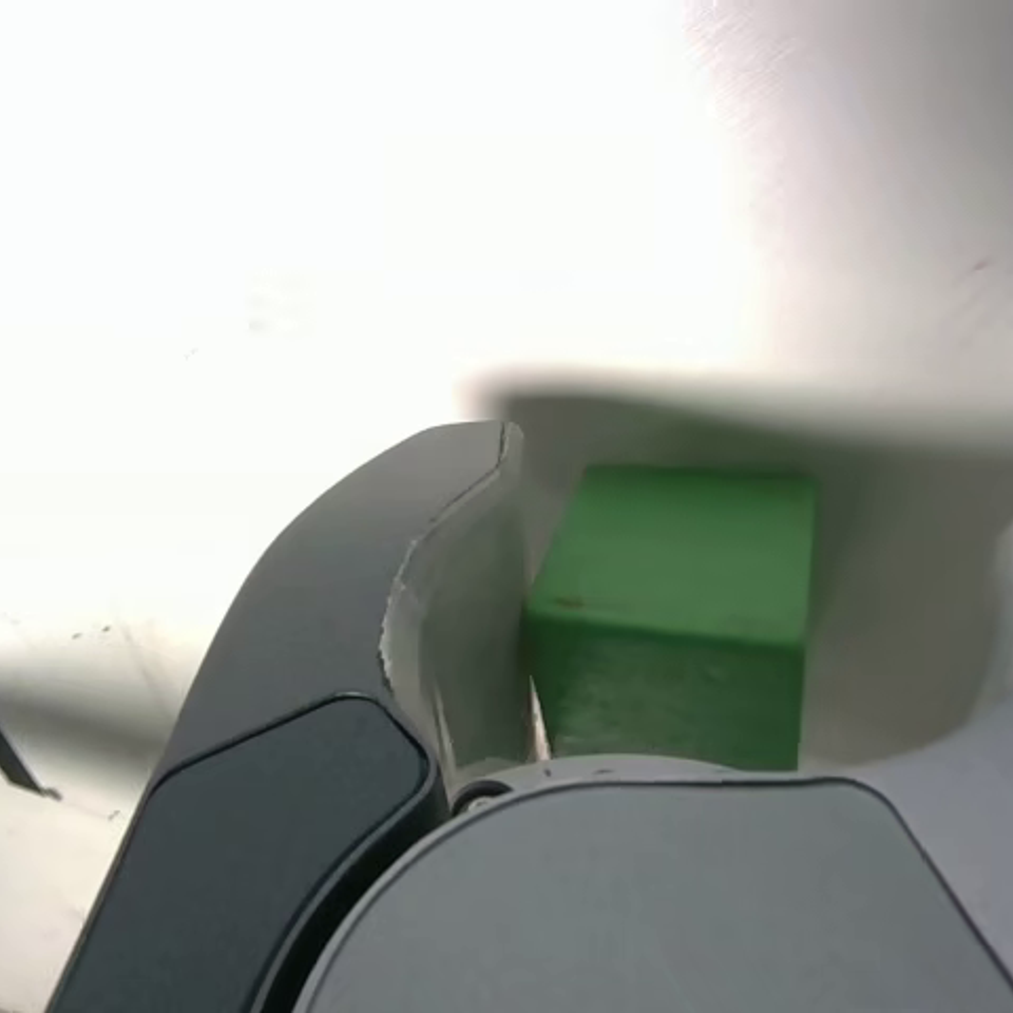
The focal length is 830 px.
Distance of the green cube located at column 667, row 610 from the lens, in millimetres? Approx. 113 millimetres.
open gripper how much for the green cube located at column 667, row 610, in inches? Approx. 1.5 inches.
